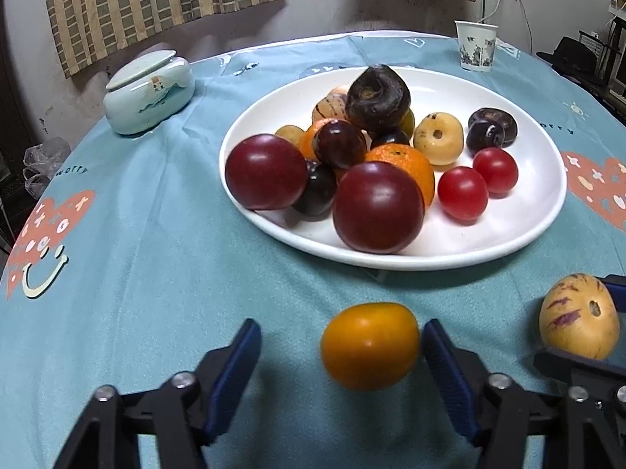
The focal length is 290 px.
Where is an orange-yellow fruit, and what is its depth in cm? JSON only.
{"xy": [369, 347], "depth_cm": 9.7}
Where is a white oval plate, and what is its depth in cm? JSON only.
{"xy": [530, 230], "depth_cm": 12.3}
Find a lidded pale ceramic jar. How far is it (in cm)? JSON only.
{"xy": [150, 87], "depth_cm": 25.5}
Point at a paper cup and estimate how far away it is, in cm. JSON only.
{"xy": [475, 45], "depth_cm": 33.4}
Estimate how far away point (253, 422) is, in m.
0.11
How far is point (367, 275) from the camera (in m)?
0.15
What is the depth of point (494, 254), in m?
0.12
